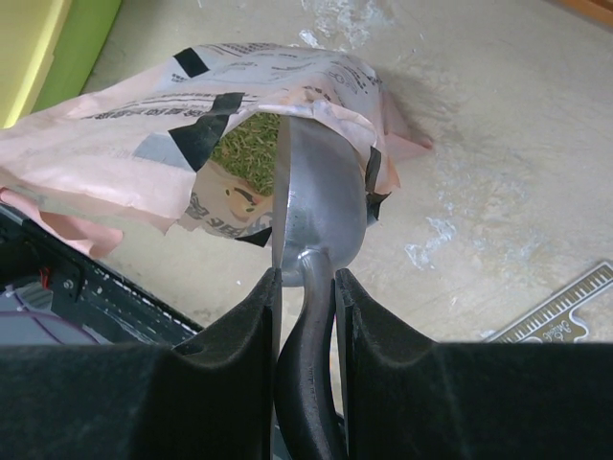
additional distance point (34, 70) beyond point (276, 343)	0.264 m
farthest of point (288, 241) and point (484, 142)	point (484, 142)
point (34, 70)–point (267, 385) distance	0.441 m
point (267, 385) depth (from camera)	0.094 m
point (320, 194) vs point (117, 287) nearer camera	point (320, 194)
